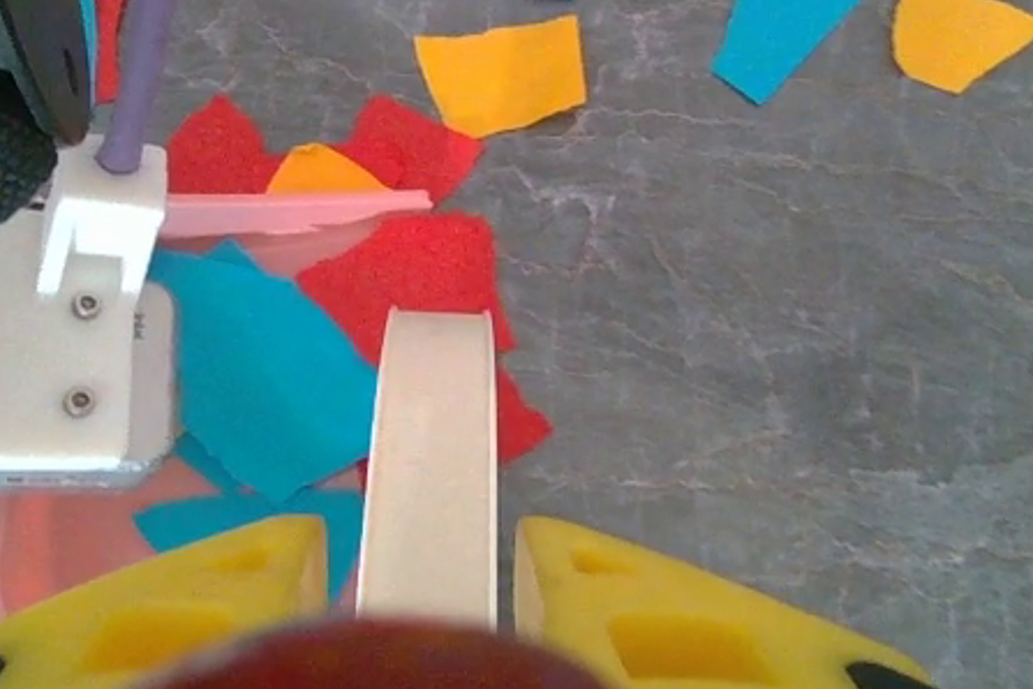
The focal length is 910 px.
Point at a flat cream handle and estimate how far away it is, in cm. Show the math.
Pixel: (433, 458)
Opposite edges: (369, 464), (496, 471)
Apparent size = sqrt((496 - 369)^2 + (471 - 464)^2) = 127 px
Real size: about 2.2 cm
Depth = focal length * real size / apparent size = 910 * 2.2 / 127 = 15.8 cm
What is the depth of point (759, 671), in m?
0.07
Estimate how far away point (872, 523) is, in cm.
26.3
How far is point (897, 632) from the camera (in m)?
0.25
